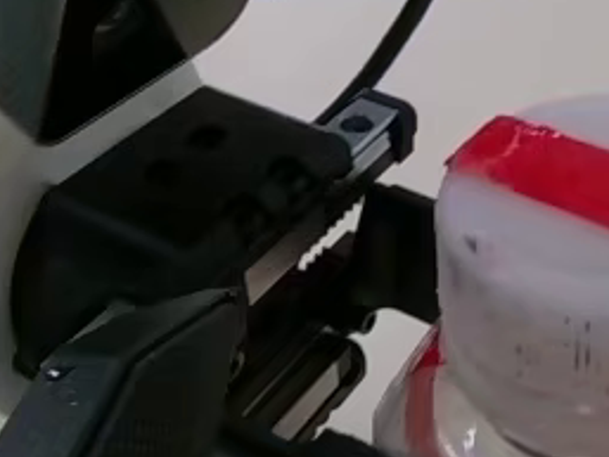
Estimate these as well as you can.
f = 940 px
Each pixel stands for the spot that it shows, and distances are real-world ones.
Q: What's the straight distance from the spot at pixel (603, 427) over to the spot at pixel (503, 332)?
A: 1.5 centimeters
Q: For the spot at pixel (603, 427) and the spot at pixel (193, 221), whose distance to the camera is larger?
A: the spot at pixel (193, 221)
Q: Who's farther from the camera here, the spot at pixel (380, 207) or the spot at pixel (53, 131)?
A: the spot at pixel (380, 207)
